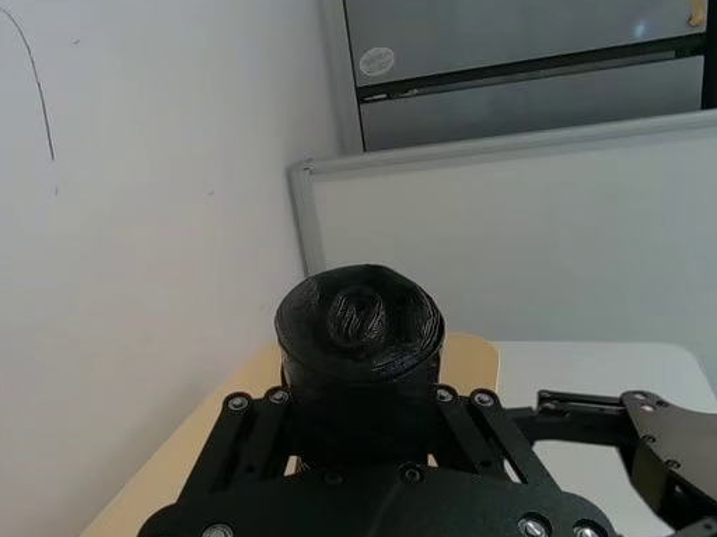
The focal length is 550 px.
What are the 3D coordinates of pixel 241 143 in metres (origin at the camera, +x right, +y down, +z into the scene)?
(-0.152, -0.163, 0.727)

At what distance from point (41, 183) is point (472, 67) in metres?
0.87

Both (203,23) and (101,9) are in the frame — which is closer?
(101,9)

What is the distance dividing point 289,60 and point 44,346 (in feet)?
2.05

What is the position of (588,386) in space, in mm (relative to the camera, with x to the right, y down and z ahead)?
(256, 132, 610)

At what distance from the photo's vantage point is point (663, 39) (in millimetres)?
995

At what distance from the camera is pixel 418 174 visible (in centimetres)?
82.5

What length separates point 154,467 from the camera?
41.6cm

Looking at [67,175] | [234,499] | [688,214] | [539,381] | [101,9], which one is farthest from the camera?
[688,214]

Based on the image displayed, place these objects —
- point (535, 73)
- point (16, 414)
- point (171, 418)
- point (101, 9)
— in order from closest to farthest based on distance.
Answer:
1. point (16, 414)
2. point (101, 9)
3. point (171, 418)
4. point (535, 73)

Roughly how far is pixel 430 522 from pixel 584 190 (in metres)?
0.75

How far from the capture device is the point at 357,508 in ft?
0.34

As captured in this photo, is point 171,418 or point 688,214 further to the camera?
point 688,214

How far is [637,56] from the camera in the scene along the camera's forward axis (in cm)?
101.2

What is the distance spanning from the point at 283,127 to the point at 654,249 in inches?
22.29

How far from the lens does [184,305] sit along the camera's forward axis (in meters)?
0.59

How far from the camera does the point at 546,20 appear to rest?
3.377 ft

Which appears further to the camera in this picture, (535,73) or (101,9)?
(535,73)

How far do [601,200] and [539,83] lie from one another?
0.39 m

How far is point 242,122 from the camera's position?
2.407ft

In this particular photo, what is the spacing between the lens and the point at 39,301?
41.1cm

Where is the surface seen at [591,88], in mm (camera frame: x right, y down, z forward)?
(433, -334, 1048)

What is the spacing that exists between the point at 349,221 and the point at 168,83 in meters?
0.37
